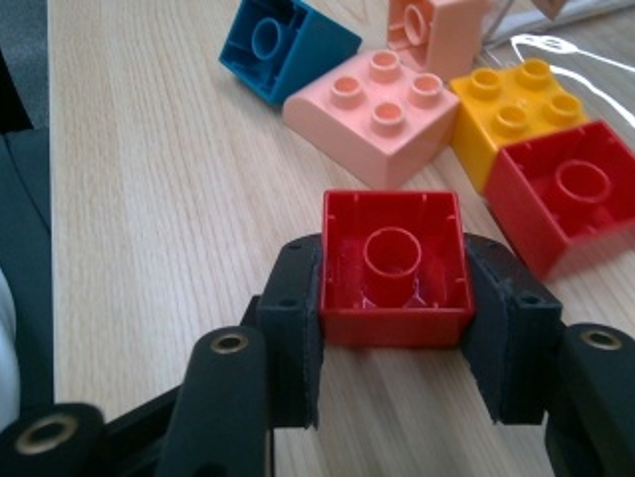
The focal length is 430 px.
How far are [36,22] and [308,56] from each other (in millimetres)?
1569

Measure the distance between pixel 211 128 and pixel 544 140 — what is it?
0.106 meters

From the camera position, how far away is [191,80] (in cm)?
16.6

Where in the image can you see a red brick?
(391, 269)

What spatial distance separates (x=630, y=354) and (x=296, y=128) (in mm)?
115

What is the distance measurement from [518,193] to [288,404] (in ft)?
0.245

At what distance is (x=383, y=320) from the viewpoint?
0.256ft

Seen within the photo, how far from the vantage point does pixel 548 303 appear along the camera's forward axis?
0.064 metres

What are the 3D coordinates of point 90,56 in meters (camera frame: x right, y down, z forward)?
(-0.090, -0.072, 0.179)

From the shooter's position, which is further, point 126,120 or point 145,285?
point 126,120

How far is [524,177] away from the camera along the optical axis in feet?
0.331

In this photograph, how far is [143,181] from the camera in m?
0.141

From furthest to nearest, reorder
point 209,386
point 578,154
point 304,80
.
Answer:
point 304,80, point 578,154, point 209,386

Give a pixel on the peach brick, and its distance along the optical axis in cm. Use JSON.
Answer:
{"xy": [378, 110], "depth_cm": 11.7}

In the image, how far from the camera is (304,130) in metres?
0.142

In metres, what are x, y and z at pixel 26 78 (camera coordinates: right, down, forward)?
(-0.762, -0.422, 1.201)

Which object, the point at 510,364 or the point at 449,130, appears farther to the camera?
the point at 449,130

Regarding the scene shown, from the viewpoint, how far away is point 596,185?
0.334ft

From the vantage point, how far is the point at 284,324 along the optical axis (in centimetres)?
6.9
